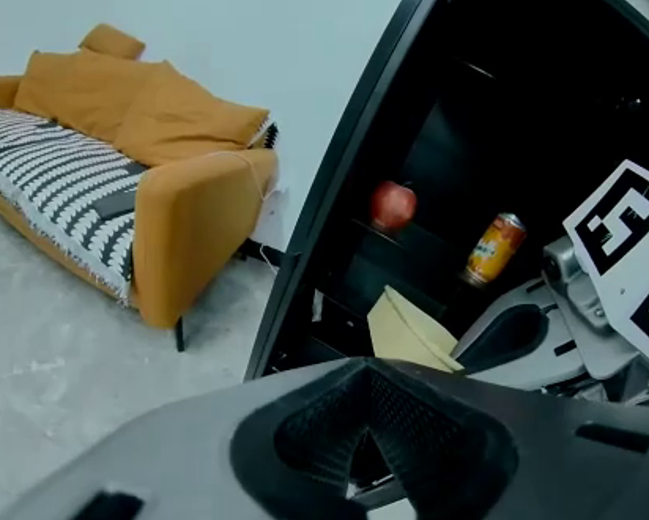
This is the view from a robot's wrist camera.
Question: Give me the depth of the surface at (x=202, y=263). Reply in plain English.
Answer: Seen from the camera, the surface at (x=202, y=263) lies at a depth of 0.617 metres.

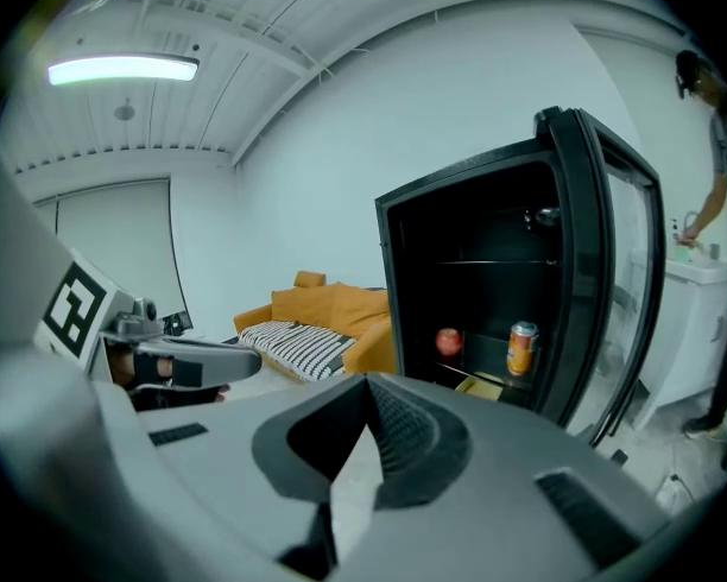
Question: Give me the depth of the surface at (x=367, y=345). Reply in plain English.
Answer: Seen from the camera, the surface at (x=367, y=345) lies at a depth of 0.772 metres.

